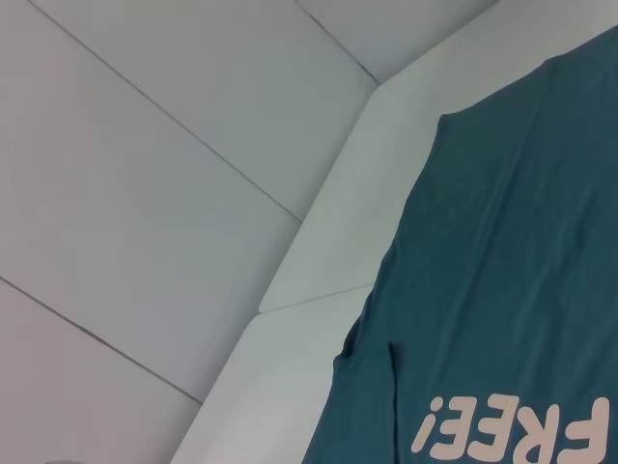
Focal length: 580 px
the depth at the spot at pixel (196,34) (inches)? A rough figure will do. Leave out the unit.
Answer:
41
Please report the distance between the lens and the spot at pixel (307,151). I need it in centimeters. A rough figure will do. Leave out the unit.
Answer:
115
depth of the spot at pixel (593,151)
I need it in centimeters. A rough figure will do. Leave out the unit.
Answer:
55
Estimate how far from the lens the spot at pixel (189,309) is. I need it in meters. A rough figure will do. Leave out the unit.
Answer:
1.01
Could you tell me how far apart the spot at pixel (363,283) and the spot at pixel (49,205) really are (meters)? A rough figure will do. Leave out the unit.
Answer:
0.51
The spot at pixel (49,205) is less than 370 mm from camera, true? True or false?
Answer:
False.
